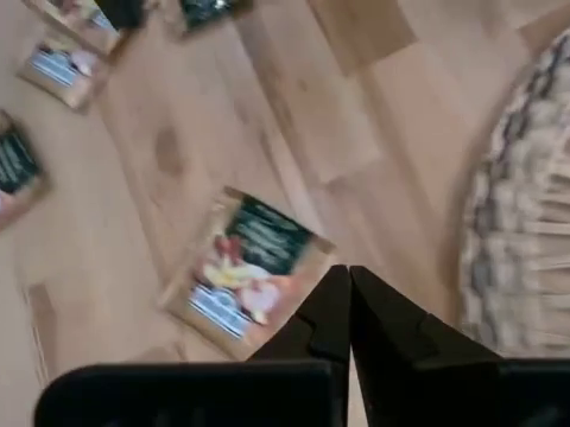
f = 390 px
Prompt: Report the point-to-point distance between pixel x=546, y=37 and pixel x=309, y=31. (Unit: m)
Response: 0.123

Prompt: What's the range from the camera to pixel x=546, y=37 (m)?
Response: 0.181

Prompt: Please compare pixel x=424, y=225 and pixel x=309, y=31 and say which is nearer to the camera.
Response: pixel x=424, y=225

